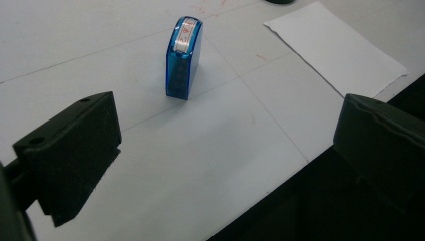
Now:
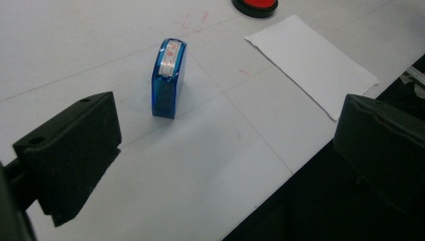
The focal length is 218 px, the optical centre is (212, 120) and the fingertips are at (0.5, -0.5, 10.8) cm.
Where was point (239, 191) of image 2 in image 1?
[250, 175]
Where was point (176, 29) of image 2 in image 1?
[194, 13]
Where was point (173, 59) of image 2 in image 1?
[189, 36]
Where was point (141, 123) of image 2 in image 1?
[155, 102]
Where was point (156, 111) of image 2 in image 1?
[170, 92]
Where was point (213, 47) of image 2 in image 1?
[230, 32]
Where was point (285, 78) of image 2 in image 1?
[304, 66]
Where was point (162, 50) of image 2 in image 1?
[178, 28]
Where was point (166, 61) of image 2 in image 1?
[182, 38]
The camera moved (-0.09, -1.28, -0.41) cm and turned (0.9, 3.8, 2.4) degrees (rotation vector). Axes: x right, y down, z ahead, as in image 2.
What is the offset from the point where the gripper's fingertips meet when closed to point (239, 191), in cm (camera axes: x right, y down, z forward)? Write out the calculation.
Same point in image 1: (250, 175)
Lens distortion: small
Without the rotation = (250, 175) rotated by (-0.9, -3.8, -2.4) degrees = (238, 177)
Shift in y = 177 - 191 = -14 px
Pixels from centre = 177 - 120 = 57 px
Depth = (focal length * move down - pixels from centre * move ahead) / shift = (218 * (-1.28) - 57 * (-0.41)) / (-14) = (-279.04 - (-23.37)) / (-14) = -255.67 / (-14) = 18.3 cm
Right of the camera = (x - centre x) * depth / focal length = (239 - 212) * 18.3 / 218 = 2.3 cm
Down from the camera = (y - centre y) * depth / focal length = (191 - 120) * 18.3 / 218 = 6.0 cm
Offset = (right, down, depth) - fingertips = (2.3, 6.0, 18.3) - (0.5, -0.5, 10.8) = (1.8, 6.5, 7.5) cm
Between the fingers? no
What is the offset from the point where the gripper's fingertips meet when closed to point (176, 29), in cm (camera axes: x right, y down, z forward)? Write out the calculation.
Same point in image 1: (194, 13)
Lens distortion: small
Without the rotation = (194, 13) rotated by (-0.9, -3.8, -2.4) degrees = (175, 17)
Shift in y = 17 - 29 = -12 px
Pixels from centre = 17 - 120 = -103 px
Depth = (focal length * move down - pixels from centre * move ahead) / shift = (218 * (-1.28) - (-103) * (-0.41)) / (-12) = (-279.04 - 42.23) / (-12) = -321.27 / (-12) = 26.8 cm
Right of the camera = (x - centre x) * depth / focal length = (176 - 212) * 26.8 / 218 = -4.4 cm
Down from the camera = (y - centre y) * depth / focal length = (29 - 120) * 26.8 / 218 = -11.2 cm
Offset = (right, down, depth) - fingertips = (-4.4, -11.2, 26.8) - (0.5, -0.5, 10.8) = (-4.9, -10.7, 16.0) cm
Between the fingers? no
